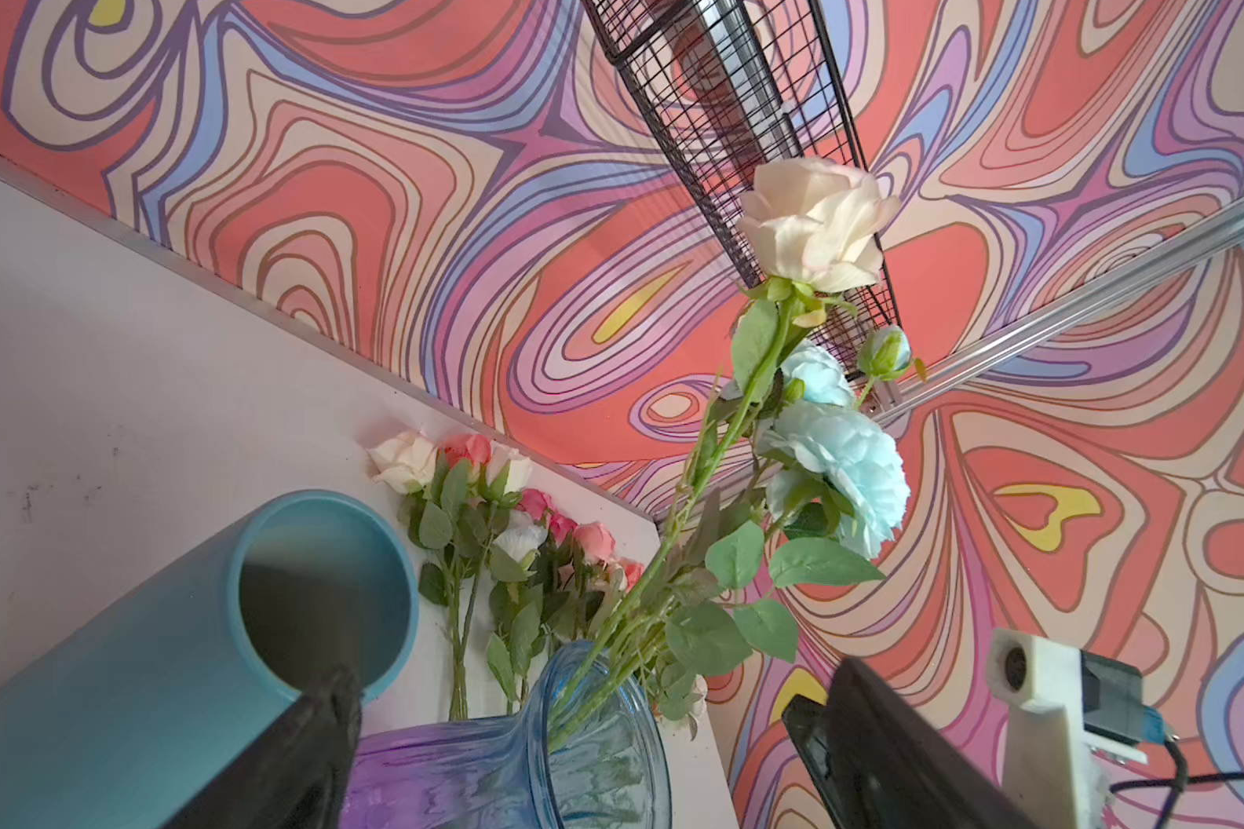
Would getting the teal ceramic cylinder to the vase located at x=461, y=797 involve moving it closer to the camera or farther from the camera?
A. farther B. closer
A
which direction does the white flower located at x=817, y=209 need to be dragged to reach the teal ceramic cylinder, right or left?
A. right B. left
B
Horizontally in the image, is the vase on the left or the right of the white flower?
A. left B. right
A
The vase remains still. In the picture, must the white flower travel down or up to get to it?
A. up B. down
B
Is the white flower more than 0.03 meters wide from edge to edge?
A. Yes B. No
A
